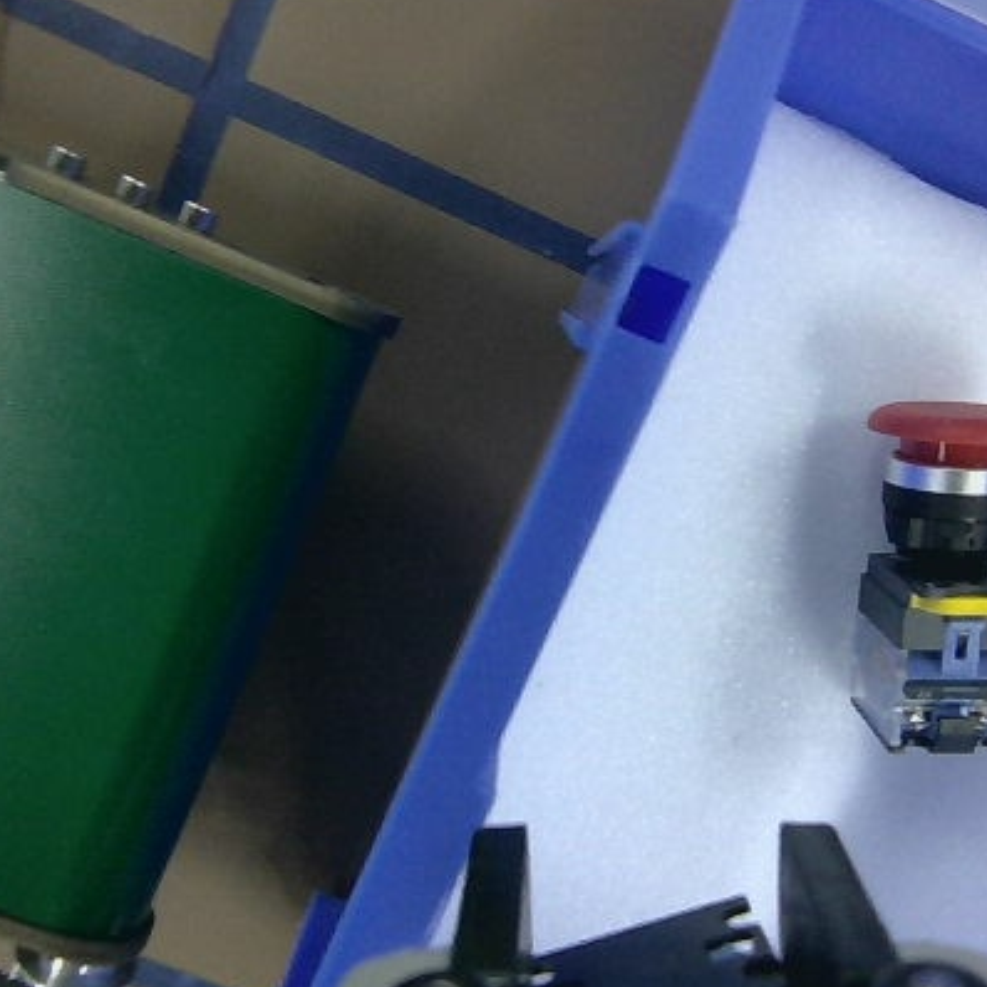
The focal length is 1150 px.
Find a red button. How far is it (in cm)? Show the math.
Position in the image: (941, 430)
Edges: (957, 402), (957, 464)
Size in the image = 464 - 402 = 62 px
True size: about 1.4 cm
Distance from the camera = focal length * true size / size in the image = 1150 * 1.4 / 62 = 26.0 cm
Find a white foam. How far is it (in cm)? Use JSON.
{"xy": [688, 725], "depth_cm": 30.0}
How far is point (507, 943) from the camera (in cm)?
12.6
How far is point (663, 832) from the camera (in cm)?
30.4
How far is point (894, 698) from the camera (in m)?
0.27
